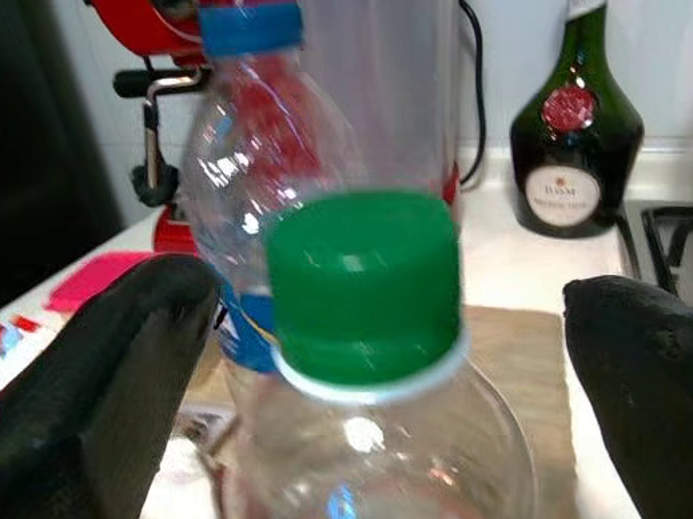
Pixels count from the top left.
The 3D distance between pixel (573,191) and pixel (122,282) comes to 380 mm.
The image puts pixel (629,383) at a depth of 79 mm.
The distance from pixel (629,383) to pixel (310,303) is 48 mm.
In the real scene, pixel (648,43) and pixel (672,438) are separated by 433 mm, point to point.
